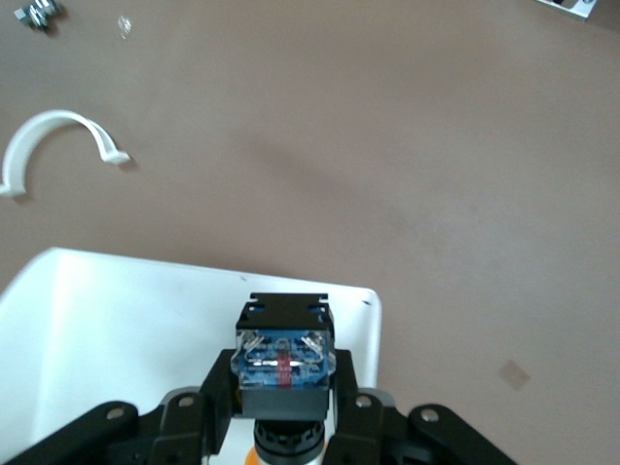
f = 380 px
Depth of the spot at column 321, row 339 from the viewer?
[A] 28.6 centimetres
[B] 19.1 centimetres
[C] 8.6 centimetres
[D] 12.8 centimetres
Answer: [D] 12.8 centimetres
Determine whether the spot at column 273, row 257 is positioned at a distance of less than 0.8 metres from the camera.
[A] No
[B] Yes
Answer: [B] Yes
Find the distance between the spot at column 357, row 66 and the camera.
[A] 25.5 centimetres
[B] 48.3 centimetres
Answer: [B] 48.3 centimetres
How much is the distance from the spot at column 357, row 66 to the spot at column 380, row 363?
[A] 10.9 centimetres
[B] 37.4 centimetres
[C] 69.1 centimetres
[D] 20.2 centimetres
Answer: [B] 37.4 centimetres
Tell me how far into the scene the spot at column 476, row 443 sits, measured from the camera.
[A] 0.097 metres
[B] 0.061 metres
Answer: [A] 0.097 metres
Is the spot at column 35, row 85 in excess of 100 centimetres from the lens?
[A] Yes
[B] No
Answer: [B] No
